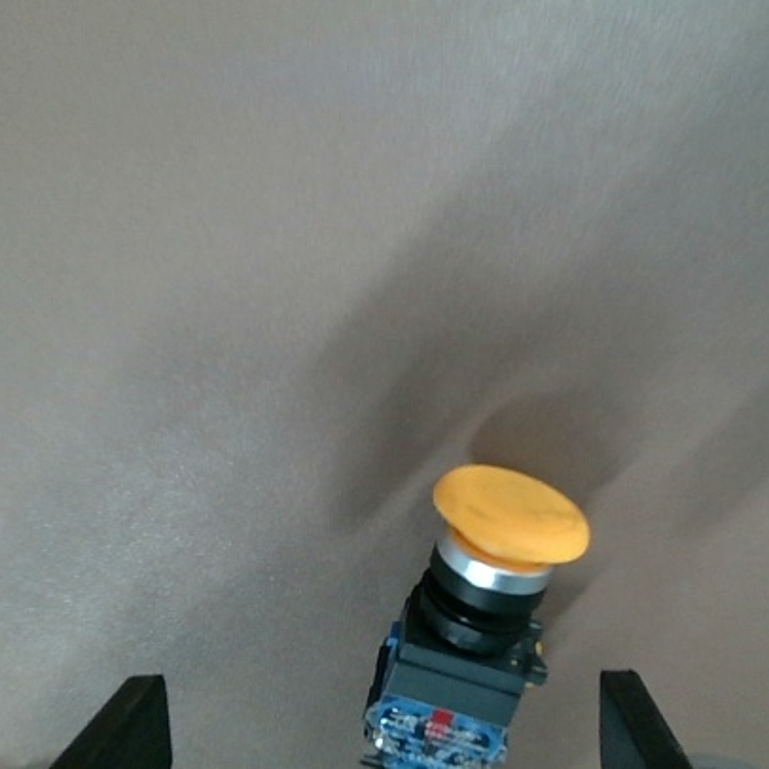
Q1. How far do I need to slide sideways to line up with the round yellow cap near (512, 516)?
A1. 2.9 centimeters to the right.

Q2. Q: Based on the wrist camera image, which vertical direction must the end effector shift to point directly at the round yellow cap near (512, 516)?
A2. Up.

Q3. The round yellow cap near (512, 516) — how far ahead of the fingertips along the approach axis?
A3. 0.9 centimeters.

